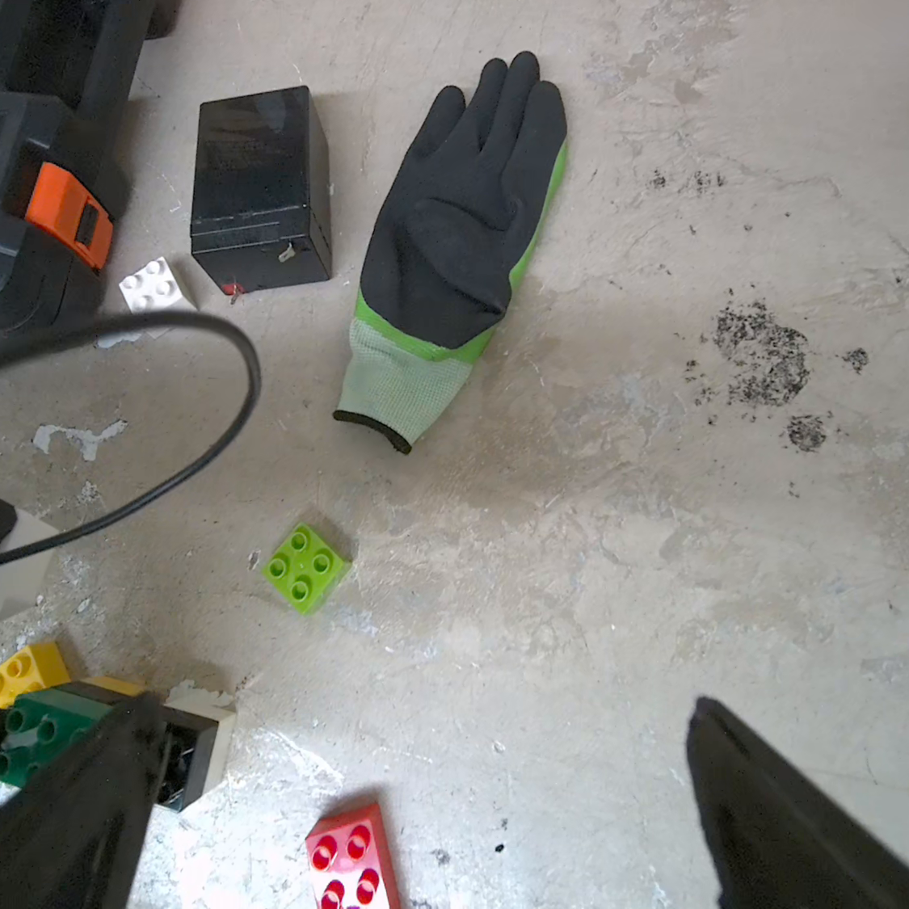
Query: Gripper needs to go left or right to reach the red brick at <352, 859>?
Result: Left
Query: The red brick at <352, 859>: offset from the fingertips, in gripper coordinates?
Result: 2.7 centimetres left, 17.9 centimetres down, 7.2 centimetres forward
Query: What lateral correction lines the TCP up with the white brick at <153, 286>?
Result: 16.0 centimetres left
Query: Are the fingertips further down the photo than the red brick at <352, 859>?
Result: No
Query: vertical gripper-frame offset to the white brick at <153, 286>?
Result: 0.8 centimetres up
